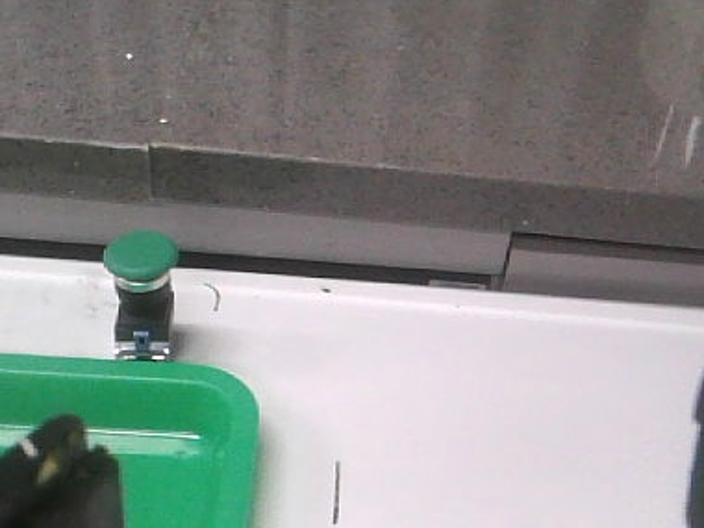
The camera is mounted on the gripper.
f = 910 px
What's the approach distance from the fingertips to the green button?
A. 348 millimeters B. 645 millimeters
A. 348 millimeters
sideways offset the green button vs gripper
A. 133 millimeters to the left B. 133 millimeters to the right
A. 133 millimeters to the left
